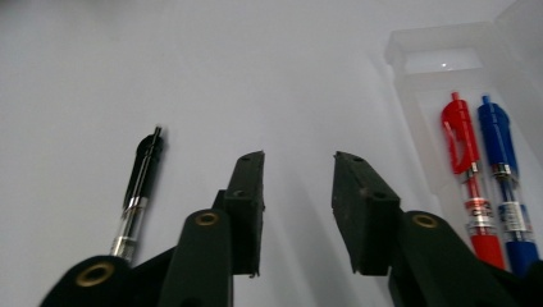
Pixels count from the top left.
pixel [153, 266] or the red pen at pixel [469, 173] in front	pixel [153, 266]
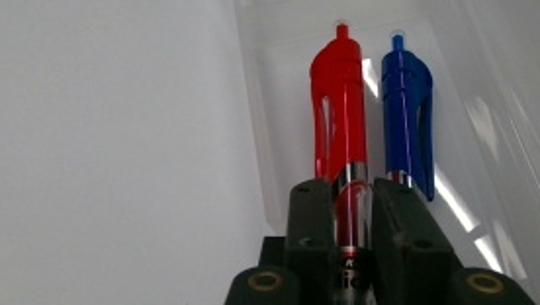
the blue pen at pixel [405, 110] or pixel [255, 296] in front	pixel [255, 296]
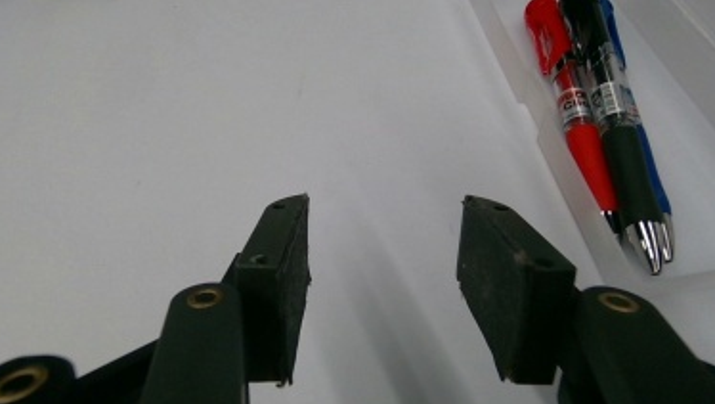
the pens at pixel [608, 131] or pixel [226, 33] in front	the pens at pixel [608, 131]
